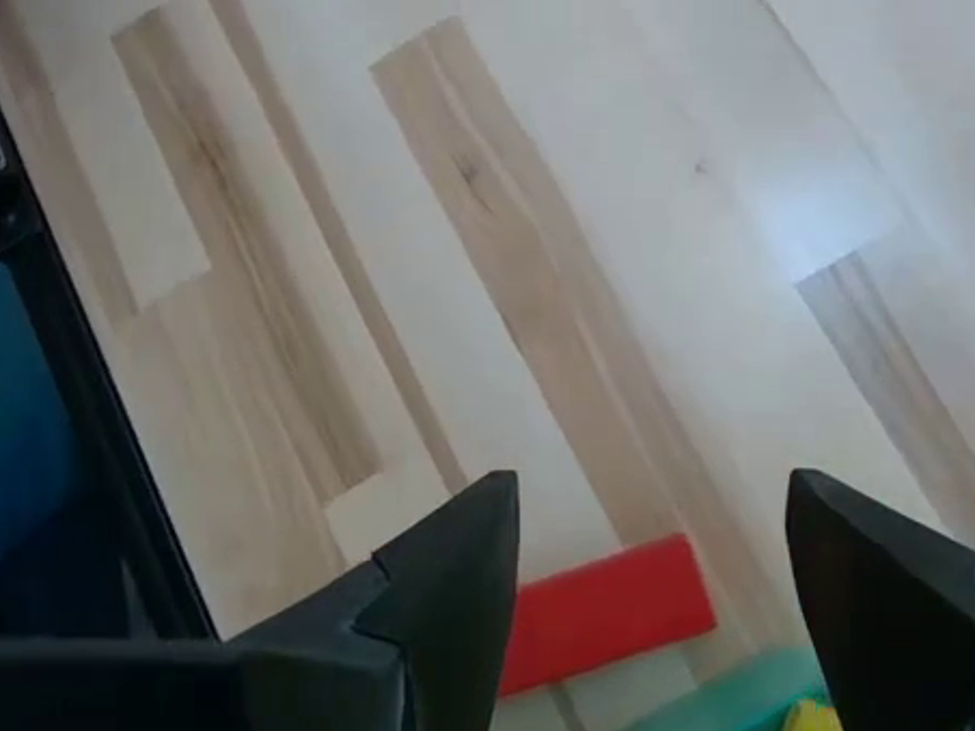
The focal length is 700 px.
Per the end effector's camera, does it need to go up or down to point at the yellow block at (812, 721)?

down

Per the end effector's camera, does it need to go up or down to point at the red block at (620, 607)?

down

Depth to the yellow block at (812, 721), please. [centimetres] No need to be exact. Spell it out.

twenty centimetres

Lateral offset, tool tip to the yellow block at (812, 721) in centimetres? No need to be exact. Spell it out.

right: five centimetres

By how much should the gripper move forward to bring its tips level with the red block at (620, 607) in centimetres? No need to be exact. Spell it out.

eight centimetres

